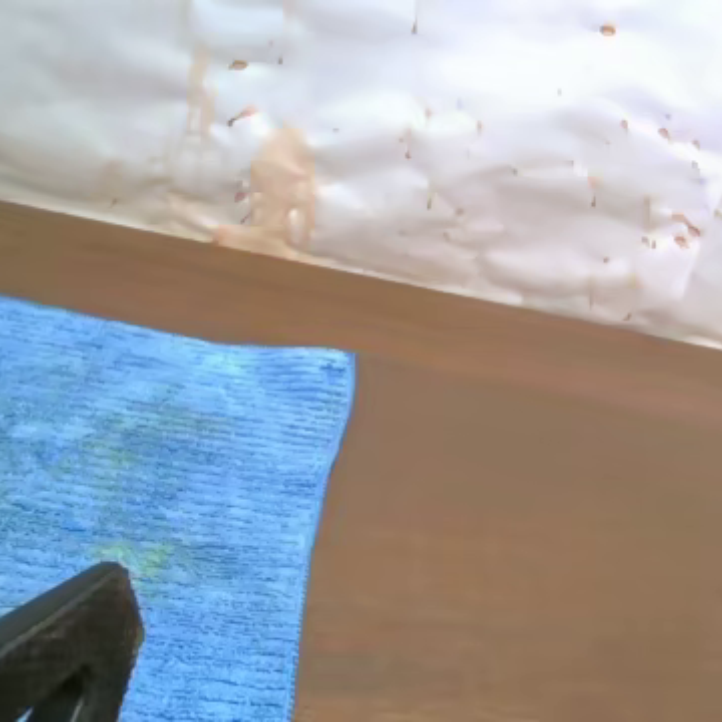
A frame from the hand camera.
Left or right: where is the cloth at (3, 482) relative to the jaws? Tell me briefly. Hmm, left.
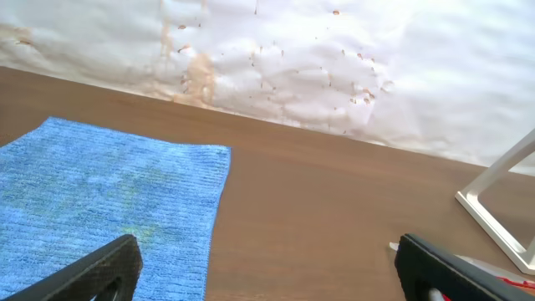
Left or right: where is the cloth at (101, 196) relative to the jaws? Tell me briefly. Hmm, left.
